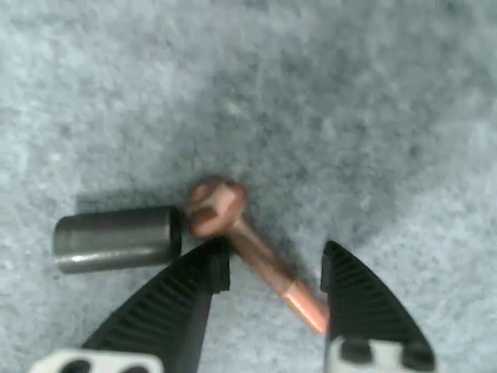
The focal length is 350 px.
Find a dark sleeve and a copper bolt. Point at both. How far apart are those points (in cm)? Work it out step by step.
Dark sleeve: at (117, 238), depth ~ 11.2 cm
Copper bolt: at (234, 225), depth ~ 11.4 cm
Difference across the image ~ 3.7 cm
Depth difference = 11.4 - 11.2 = 0.2 cm
Total distance = sqrt(difference across the image**2 + depth difference**2) = sqrt(3.7**2 + 0.2**2) = 3.7 cm
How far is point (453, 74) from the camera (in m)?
0.097
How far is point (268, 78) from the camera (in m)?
0.097
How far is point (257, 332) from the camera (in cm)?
13.8
